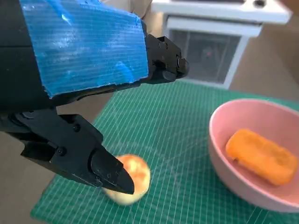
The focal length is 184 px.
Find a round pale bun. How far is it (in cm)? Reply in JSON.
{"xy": [141, 176], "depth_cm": 27.7}
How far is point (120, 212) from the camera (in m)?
0.282
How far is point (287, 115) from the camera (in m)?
0.319
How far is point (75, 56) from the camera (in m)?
0.059
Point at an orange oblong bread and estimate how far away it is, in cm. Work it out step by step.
Location: (260, 156)
Opposite edges: (252, 172), (271, 141)
Size in pixels = √((271 - 252)² + (172 - 141)²) = 36 px
Actual size ≈ 5.7 cm
Depth = focal length × actual size / size in pixels = 184 × 5.7 / 36 = 29.1 cm
